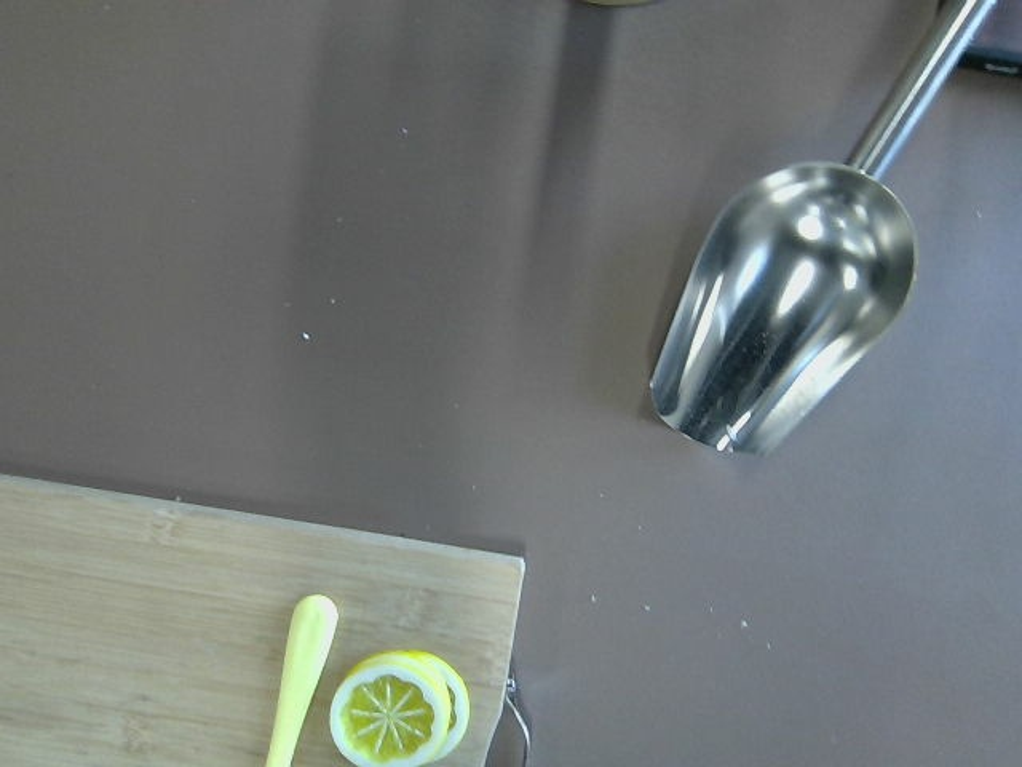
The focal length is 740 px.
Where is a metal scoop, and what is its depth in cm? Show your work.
Position in the image: (804, 270)
Edges: (786, 170), (910, 285)
Size in the image = sqrt((910 - 786)^2 + (285 - 170)^2) = 169 px
Real size ≈ 7.9 cm
Depth = focal length * real size / size in the image = 740 * 7.9 / 169 = 34.6 cm
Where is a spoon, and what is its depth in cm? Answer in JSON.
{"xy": [313, 619], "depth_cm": 37.0}
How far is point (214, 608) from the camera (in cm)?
37.9
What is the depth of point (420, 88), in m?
0.384
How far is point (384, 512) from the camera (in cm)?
39.3
